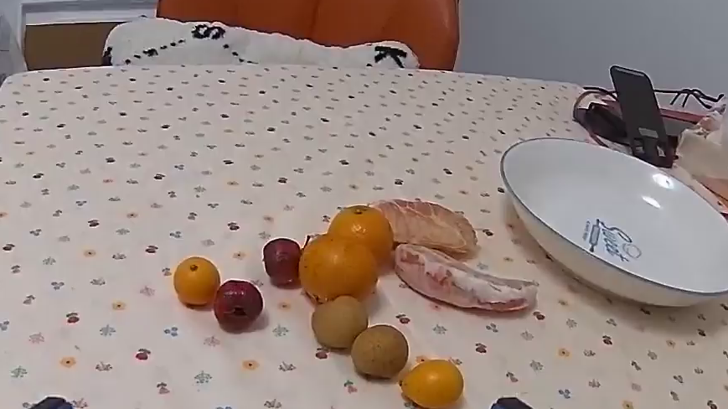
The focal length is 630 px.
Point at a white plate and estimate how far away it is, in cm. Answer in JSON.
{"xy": [614, 219], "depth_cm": 45.6}
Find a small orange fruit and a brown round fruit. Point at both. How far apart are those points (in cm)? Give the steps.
Small orange fruit: pixel (334, 267), depth ≈ 32.1 cm
Brown round fruit: pixel (381, 347), depth ≈ 29.3 cm
Gap in the image plane ≈ 4.3 cm
Depth gap = 32.1 - 29.3 = 2.8 cm
Distance = sqrt(gap in the image plane^2 + depth gap^2) = sqrt(4.3^2 + 2.8^2) = 5.1 cm
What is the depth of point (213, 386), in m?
0.288
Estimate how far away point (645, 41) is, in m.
1.160
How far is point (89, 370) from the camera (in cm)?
28.6
